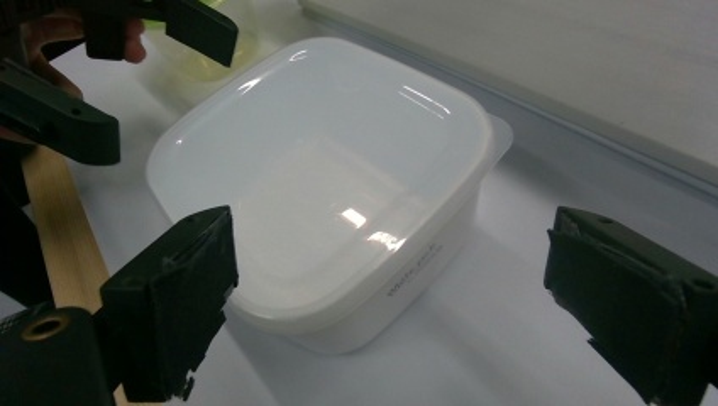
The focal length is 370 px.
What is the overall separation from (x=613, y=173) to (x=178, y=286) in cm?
19.8

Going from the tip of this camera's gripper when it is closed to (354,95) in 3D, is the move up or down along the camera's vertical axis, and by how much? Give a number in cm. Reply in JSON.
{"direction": "up", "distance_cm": 5.2}

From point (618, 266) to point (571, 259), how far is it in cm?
1.4

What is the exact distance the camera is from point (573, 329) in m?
0.147

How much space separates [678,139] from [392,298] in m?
0.149

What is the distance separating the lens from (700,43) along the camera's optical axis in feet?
0.638

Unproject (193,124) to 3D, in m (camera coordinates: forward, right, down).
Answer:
(0.164, -0.073, -0.035)

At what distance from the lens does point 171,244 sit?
0.075 metres

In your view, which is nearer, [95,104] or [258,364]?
[258,364]

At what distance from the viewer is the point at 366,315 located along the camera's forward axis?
6.45 inches

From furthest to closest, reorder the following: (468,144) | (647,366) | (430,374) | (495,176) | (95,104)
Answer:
(95,104), (495,176), (430,374), (468,144), (647,366)

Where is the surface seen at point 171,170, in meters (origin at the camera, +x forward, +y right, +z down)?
(0.153, -0.078, -0.014)

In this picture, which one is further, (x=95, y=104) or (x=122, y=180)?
(x=95, y=104)

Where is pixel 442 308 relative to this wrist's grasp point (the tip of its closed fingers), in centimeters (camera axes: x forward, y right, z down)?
(5.0, 2.8, 4.0)

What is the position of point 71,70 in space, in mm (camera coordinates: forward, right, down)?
(363, -285, -132)

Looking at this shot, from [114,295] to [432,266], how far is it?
0.136m

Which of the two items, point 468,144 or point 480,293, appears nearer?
point 468,144

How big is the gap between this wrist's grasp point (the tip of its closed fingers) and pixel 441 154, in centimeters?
3.6

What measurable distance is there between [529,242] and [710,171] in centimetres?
8.0

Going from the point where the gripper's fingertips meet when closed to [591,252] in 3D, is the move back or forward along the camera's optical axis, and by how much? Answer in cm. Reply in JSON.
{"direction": "back", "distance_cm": 3.7}

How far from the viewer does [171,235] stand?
7.8 centimetres

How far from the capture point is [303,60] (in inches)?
6.86

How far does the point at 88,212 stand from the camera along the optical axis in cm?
24.2

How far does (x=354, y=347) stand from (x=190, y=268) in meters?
0.107

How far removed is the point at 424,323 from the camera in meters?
0.160

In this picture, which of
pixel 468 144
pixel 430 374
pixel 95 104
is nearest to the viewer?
pixel 468 144

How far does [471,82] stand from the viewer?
0.231 meters
